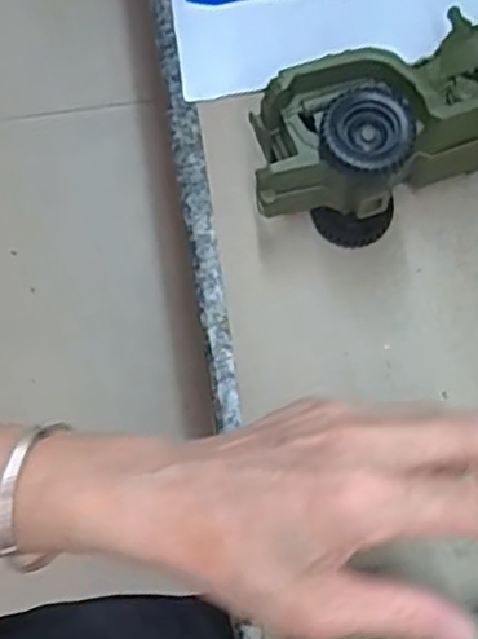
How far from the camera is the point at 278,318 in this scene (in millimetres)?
421

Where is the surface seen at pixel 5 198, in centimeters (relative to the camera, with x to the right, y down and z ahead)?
(-37.7, -19.0, 132.3)

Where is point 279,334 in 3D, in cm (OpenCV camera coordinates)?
(2.2, 0.9, 41.8)

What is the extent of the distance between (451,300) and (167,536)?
0.750 ft

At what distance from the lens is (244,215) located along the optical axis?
17.34 inches

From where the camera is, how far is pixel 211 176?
458 millimetres

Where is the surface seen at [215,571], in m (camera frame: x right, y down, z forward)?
(-0.008, 0.086, 0.255)

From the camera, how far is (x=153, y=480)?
0.27 m

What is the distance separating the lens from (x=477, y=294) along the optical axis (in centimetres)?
42.1

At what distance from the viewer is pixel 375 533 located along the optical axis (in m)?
0.25

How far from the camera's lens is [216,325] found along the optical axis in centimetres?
41.9

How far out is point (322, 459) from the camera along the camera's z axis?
10.15 inches

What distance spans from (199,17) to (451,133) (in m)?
0.18

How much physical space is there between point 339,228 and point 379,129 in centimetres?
6.6

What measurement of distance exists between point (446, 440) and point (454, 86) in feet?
0.74

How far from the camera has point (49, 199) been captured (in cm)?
132.5
